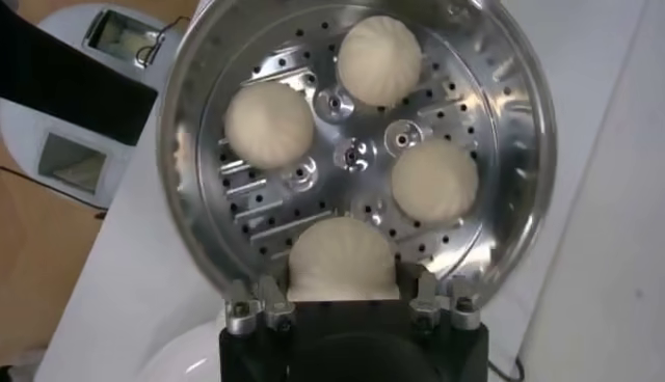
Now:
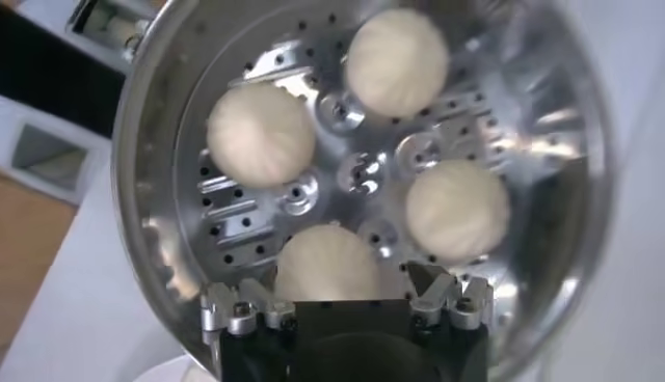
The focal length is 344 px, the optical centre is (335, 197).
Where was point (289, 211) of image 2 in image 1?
[294, 188]
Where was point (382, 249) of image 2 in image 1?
[374, 217]
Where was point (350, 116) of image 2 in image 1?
[342, 107]
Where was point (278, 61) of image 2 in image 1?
[281, 64]
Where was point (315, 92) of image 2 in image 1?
[312, 89]
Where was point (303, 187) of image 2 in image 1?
[305, 167]
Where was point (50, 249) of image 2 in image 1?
[72, 251]
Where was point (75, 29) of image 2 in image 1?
[90, 43]
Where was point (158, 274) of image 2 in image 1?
[192, 237]
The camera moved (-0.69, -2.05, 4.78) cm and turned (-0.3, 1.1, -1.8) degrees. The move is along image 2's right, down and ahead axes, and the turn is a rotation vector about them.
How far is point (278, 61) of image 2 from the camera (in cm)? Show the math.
Match in image 1: (281, 64)
Lens distortion: small
Corrected for the turn = (281, 64) rotated by (0.3, -1.1, 1.8) degrees = (278, 60)
Disparity in y = 60 - 61 = -1 px, too small to triangulate
Estimated depth ≈ 26.2 cm
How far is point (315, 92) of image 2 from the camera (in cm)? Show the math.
Match in image 1: (312, 89)
Lens distortion: small
Corrected for the turn = (312, 89) rotated by (0.3, -1.1, 1.8) degrees = (309, 86)
Disparity in x = 309 - 315 = -6 px, too small to triangulate
Estimated depth ≈ 26.3 cm
